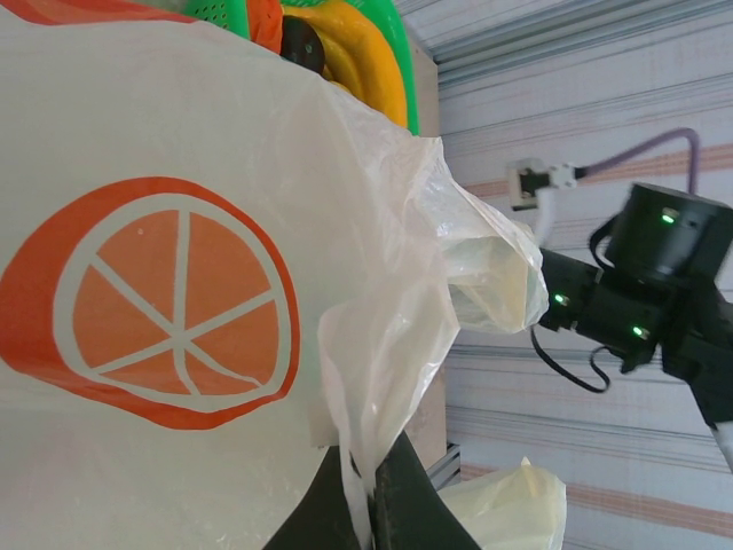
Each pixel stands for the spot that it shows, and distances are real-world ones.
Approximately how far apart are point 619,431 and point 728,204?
37.6cm

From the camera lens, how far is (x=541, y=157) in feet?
2.539

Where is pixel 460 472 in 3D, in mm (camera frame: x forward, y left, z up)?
(834, -186, -376)

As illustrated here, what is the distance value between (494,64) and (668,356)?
0.670 meters

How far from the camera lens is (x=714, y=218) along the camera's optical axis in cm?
28.9

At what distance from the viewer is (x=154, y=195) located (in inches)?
8.14

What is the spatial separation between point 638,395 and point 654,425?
0.047m

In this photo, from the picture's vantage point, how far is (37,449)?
237 millimetres

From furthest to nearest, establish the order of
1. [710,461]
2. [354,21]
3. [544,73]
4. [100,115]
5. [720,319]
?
[544,73]
[710,461]
[354,21]
[720,319]
[100,115]

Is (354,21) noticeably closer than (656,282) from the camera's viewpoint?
No

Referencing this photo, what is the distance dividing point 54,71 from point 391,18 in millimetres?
367

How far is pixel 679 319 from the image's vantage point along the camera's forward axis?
12.12 inches

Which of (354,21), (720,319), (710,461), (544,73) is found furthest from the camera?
(544,73)

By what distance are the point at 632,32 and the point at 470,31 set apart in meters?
0.257

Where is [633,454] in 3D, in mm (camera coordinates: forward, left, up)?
(689, -425, -284)

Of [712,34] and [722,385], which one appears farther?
[712,34]

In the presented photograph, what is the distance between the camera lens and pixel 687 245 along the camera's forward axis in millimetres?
295

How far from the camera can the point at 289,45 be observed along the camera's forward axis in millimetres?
390

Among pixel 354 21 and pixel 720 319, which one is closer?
pixel 720 319

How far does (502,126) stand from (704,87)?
29.7 centimetres

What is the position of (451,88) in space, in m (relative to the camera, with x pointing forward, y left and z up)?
(0.861, -0.174, 0.354)

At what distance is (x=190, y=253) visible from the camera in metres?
0.213

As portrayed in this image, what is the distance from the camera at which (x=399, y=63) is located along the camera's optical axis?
47.6 cm
